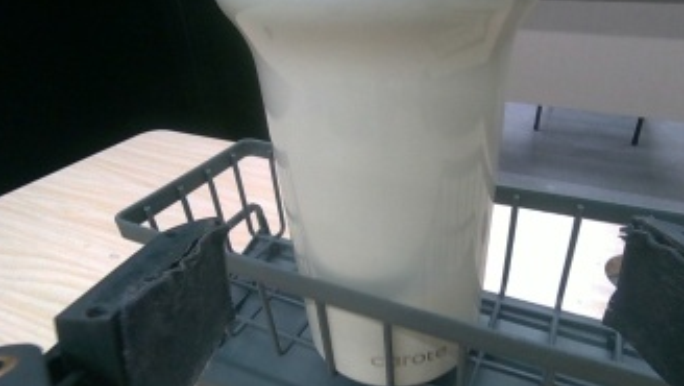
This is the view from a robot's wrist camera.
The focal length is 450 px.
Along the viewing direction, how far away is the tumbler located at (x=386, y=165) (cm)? 12.8 cm.
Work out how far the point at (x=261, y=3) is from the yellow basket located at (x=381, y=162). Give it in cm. Yellow basket not found.
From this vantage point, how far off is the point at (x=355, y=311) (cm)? 15.4 cm.
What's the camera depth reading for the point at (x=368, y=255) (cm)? 14.8 cm.
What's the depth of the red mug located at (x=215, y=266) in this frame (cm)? Not in frame.
